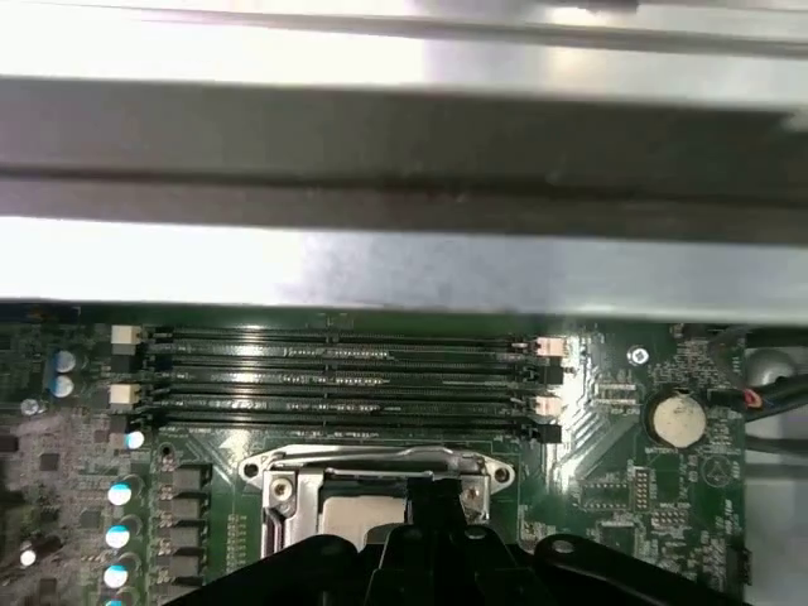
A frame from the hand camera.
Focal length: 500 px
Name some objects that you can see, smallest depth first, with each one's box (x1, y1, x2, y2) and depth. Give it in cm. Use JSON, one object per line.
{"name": "green motherboard", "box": [0, 306, 746, 606], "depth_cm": 16.7}
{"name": "silver metal bar", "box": [239, 444, 515, 492], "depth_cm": 18.6}
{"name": "black cable", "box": [746, 391, 808, 423], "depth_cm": 20.3}
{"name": "black cable", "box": [755, 374, 808, 400], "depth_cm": 20.3}
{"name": "black cable", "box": [746, 436, 808, 457], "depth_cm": 21.0}

